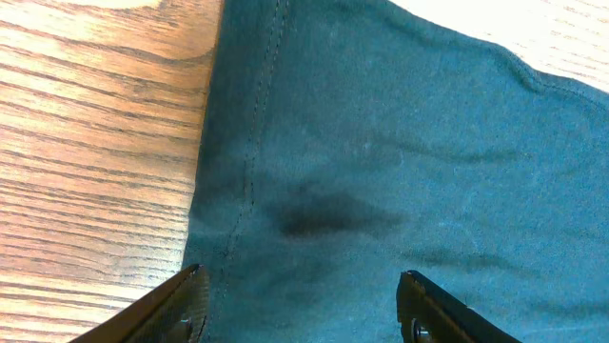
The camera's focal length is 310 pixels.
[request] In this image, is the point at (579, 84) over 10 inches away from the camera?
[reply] no
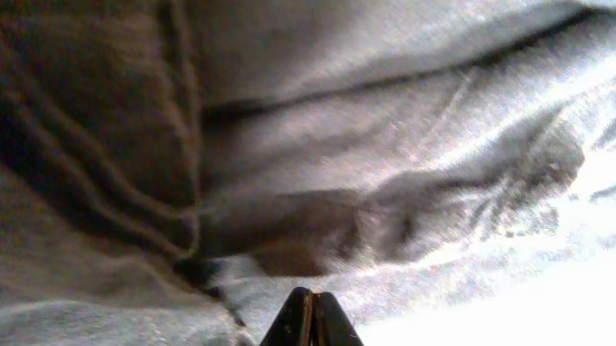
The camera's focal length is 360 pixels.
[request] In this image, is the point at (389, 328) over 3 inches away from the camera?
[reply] yes
